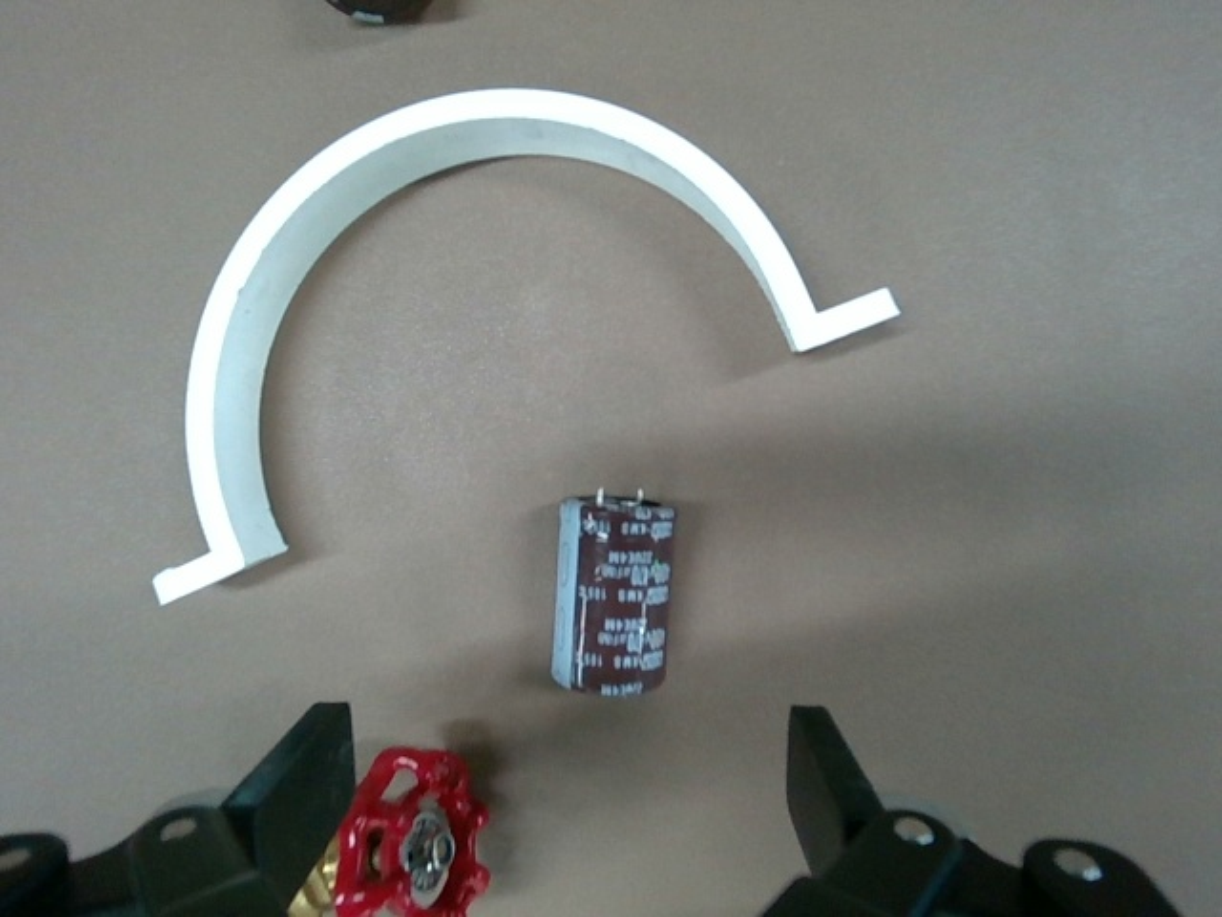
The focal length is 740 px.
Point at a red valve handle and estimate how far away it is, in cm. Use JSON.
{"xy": [411, 851], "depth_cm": 17.6}
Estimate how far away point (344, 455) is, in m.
0.208
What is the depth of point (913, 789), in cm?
20.5
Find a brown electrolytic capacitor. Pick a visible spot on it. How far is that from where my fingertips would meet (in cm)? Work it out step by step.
Where the fingertips would meet: pixel (570, 746), depth ≈ 16.4 cm
Brown electrolytic capacitor: pixel (617, 591), depth ≈ 17.7 cm
Forward = object depth − fingertip depth = 17.7 − 16.4 = 1.3 cm
Right of the fingertips ≈ 1.0 cm
Down from the fingertips ≈ -3.3 cm
Straight-line distance = √(forward² + right² + down²) = √(1.3² + 1.0² + (-3.3)²) = 3.7 cm
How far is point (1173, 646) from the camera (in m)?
0.199
